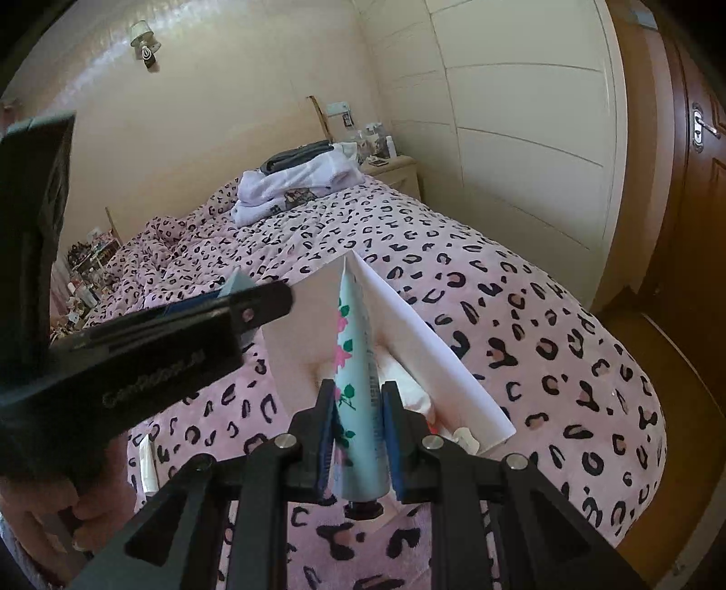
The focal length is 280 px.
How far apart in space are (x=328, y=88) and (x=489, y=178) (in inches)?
49.70

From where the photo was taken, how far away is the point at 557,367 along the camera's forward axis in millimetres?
299

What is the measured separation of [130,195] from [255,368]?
189.1cm

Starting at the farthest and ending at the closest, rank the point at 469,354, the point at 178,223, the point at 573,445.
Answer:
the point at 178,223 > the point at 469,354 > the point at 573,445

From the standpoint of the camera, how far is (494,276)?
421mm

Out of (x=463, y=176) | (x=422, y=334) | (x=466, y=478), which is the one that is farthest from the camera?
(x=463, y=176)

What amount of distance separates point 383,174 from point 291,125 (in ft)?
2.31

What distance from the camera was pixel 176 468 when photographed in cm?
31.1

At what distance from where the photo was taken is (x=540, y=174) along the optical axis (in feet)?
2.44

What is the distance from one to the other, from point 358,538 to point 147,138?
7.206ft

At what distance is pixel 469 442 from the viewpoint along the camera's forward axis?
194 mm

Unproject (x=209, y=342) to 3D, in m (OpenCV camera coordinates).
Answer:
(-0.040, 0.008, 0.068)

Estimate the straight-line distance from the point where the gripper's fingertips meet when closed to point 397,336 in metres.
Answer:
0.13

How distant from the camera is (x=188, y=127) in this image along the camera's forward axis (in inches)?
49.57

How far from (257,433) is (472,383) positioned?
303mm

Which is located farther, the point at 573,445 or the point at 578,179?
the point at 578,179

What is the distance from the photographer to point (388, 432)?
90mm

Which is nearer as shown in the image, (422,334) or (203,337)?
(203,337)

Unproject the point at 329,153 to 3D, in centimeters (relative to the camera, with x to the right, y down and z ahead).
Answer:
(-10.8, -62.1, 96.0)

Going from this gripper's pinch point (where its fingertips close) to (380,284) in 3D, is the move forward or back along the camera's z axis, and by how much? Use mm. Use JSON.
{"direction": "forward", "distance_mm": 90}

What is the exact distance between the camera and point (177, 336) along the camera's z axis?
0.196ft

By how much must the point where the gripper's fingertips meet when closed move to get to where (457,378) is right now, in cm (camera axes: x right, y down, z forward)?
(6.4, 0.6, 4.0)

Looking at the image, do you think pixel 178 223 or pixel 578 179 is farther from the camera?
pixel 178 223

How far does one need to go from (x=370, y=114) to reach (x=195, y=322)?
82.49 inches

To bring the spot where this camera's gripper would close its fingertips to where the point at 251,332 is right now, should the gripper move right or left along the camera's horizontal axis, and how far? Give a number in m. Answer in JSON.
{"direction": "left", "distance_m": 0.053}

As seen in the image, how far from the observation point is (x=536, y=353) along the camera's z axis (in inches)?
12.64

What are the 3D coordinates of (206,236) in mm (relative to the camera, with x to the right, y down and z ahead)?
(-630, -318, 1015)
